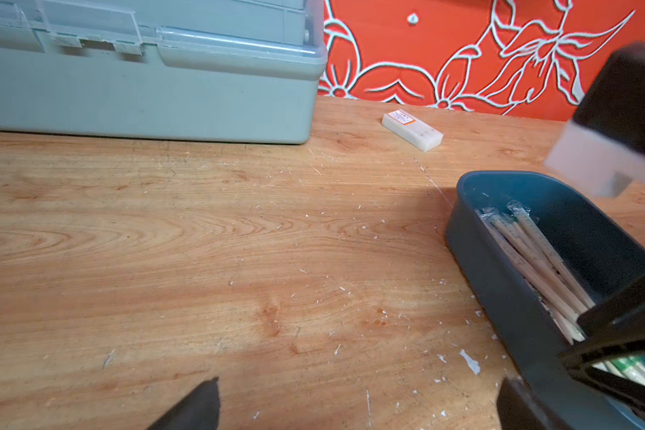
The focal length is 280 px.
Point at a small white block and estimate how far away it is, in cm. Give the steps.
Pixel: (423, 137)
Opposite edges: (385, 113), (437, 145)
Span in pixels = √((437 − 385)² + (145 − 113)²) = 61 px
Physical span ≈ 10.1 cm
Depth = focal length × physical span ÷ span in pixels = 280 × 10.1 ÷ 61 = 46.4 cm
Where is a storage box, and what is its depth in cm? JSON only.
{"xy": [160, 64], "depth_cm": 27.8}
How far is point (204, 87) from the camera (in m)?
0.304
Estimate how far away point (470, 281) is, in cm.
27.5
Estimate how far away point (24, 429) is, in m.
0.156
